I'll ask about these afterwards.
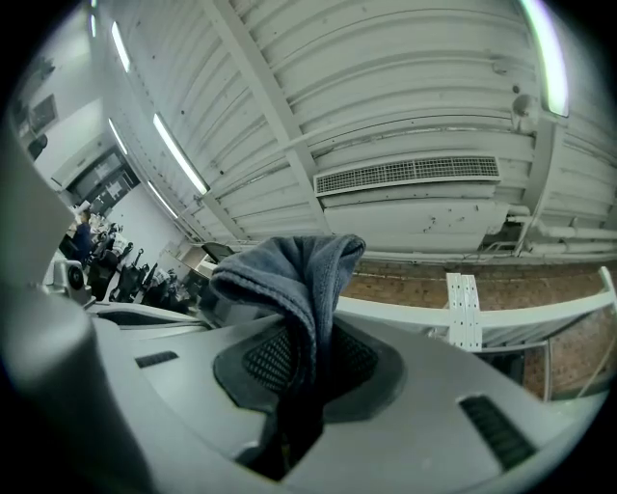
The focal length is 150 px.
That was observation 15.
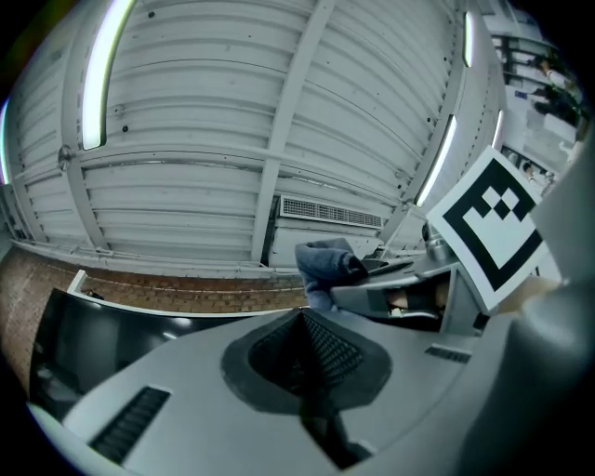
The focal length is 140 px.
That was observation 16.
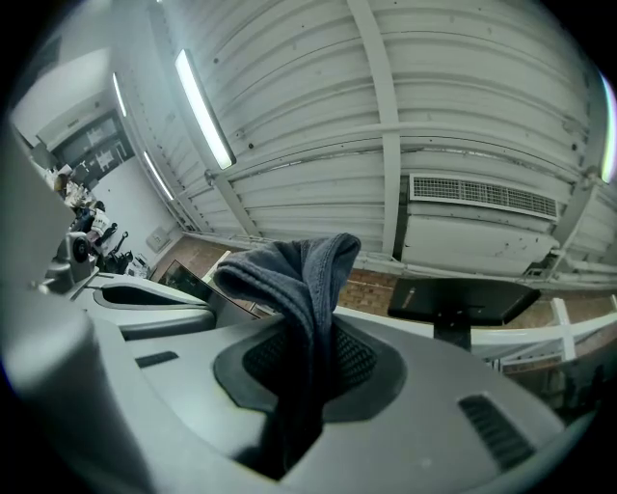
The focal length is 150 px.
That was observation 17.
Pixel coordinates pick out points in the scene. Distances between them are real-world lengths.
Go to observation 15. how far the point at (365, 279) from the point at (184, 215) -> 4.568 metres
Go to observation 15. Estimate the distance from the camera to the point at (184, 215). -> 3.220 metres
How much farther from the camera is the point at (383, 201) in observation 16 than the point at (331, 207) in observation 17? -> 0.239 metres
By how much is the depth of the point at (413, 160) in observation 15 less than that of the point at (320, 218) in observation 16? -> 0.504 metres
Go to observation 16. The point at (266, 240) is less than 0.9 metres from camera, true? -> No
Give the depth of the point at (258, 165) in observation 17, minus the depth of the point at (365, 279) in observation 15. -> 0.228 metres
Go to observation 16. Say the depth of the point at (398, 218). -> 1.775 metres
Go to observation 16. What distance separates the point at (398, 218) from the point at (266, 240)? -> 1.836 metres
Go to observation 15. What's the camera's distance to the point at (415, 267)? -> 1.057 metres
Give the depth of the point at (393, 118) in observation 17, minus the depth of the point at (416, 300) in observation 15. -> -0.307 metres
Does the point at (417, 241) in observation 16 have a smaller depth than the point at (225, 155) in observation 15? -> No
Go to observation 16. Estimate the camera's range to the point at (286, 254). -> 1.315 metres
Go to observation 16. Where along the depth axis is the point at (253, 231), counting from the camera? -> 1.325 metres
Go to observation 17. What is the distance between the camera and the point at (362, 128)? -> 0.658 metres
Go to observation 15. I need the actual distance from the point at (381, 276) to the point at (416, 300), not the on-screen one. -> 0.343 metres
